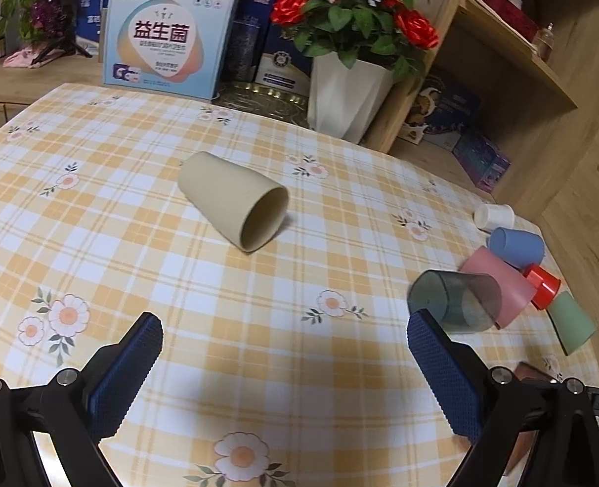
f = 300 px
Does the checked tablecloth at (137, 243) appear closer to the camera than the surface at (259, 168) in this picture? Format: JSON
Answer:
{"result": true}
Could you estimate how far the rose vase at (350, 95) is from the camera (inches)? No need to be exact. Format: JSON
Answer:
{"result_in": 19}
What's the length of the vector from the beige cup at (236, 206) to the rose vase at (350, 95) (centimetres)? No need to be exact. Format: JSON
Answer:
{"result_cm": 36}
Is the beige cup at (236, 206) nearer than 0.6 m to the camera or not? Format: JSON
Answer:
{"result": true}
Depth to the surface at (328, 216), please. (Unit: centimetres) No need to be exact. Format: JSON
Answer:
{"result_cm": 38}
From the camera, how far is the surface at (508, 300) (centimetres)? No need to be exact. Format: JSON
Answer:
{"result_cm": 31}
